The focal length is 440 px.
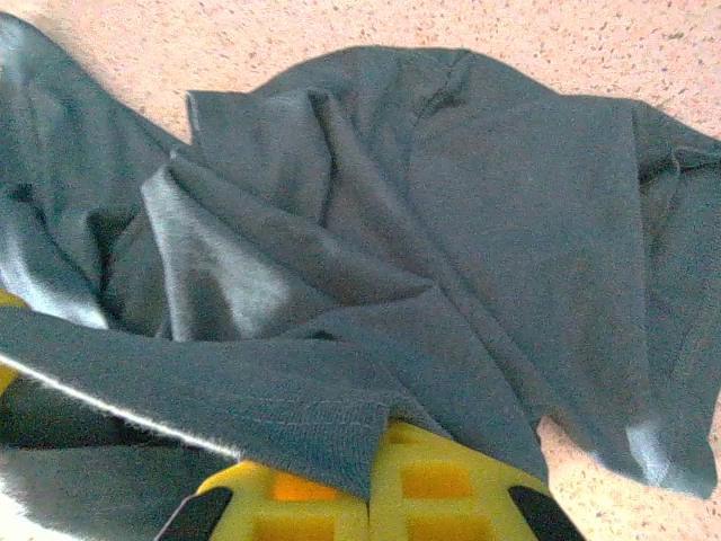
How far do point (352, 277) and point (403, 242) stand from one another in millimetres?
29

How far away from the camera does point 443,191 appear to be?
22.8 centimetres

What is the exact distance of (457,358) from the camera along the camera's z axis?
18.3 centimetres

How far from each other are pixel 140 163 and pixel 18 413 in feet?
0.626

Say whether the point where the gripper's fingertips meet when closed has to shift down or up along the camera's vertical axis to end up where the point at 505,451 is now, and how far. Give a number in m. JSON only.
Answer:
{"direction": "down", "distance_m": 0.033}

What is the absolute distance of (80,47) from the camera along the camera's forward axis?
1.052 feet

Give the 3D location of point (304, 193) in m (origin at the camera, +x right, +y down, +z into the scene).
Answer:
(-0.028, -0.040, 0.215)

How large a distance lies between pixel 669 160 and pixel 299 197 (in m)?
0.180

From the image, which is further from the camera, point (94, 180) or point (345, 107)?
point (94, 180)

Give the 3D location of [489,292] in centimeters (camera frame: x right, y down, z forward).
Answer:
(5.8, 0.8, 20.0)

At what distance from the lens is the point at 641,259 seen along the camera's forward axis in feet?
0.630

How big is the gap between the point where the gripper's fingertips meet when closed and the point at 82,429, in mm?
94

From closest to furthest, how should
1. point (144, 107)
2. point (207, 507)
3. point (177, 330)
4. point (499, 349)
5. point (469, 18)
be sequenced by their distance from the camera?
point (207, 507)
point (499, 349)
point (177, 330)
point (469, 18)
point (144, 107)

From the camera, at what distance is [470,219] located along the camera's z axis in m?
0.219

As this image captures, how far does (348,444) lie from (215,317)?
0.492 ft

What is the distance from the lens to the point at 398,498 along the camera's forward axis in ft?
0.198

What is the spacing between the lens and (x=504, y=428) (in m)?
0.173

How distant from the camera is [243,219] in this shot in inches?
8.06

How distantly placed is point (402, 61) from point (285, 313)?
148 millimetres

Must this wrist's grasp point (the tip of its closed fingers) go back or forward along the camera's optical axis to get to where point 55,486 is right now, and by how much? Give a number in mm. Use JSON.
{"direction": "forward", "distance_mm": 27}

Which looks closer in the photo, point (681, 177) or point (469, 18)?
point (681, 177)

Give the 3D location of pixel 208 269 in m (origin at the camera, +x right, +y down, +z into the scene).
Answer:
(-0.071, -0.002, 0.203)

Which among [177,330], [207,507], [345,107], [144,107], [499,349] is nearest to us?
[207,507]

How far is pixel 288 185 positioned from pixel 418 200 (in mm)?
66

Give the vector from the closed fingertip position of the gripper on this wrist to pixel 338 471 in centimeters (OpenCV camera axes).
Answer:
(-0.5, -0.4, -2.5)

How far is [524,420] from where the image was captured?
0.176 meters

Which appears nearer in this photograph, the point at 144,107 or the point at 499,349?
the point at 499,349
